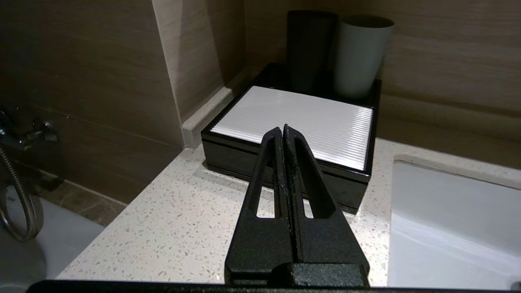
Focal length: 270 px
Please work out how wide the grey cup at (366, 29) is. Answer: I'd put it at 69 millimetres.
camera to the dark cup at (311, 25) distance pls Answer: About 385 millimetres from the camera.
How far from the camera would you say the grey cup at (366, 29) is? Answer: Looks like 360 millimetres.
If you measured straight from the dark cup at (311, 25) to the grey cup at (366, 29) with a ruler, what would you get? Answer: 77 millimetres or so.
